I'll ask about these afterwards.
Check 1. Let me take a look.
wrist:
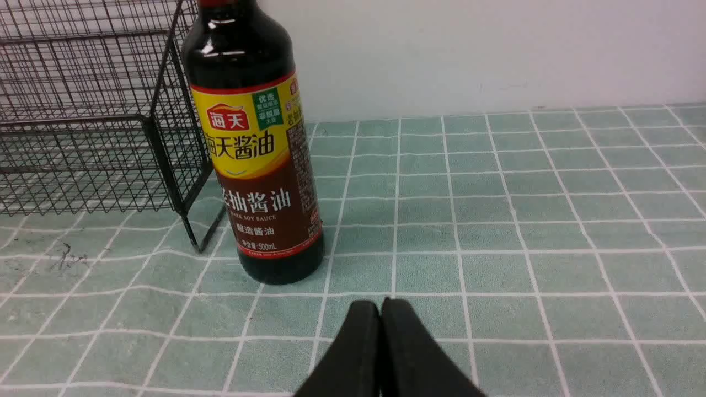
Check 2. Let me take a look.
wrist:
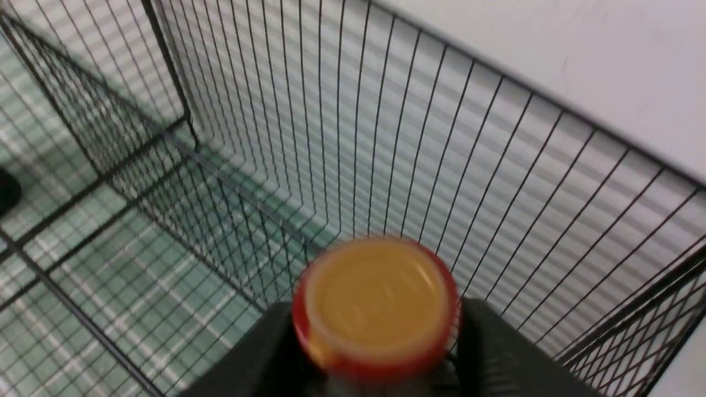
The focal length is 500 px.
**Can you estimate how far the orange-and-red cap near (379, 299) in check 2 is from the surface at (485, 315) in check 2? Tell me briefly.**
That's roughly 0.027 meters.

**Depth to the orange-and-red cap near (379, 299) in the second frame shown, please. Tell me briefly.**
0.090 meters or so.

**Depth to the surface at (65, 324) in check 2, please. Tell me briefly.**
It's 0.408 meters away.

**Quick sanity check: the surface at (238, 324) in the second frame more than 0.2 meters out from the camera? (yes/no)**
yes

